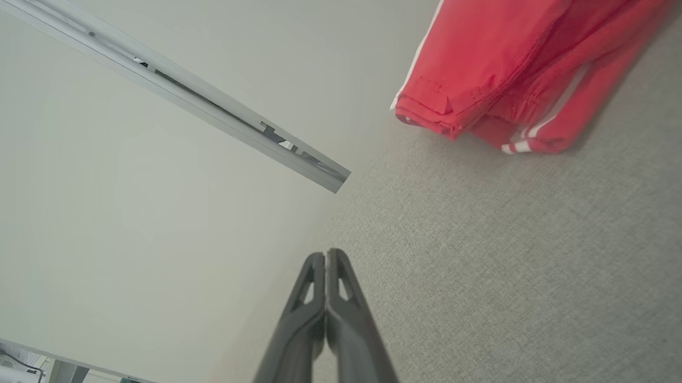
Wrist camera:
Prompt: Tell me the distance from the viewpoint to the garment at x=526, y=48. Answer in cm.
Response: 19.4 cm

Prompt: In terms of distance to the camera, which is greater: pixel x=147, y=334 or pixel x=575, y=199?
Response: pixel x=147, y=334

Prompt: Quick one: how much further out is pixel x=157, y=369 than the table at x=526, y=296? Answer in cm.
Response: 75.7 cm

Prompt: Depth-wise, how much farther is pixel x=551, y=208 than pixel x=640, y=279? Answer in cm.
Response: 4.8 cm

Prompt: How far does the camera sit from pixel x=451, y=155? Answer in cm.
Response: 28.7 cm

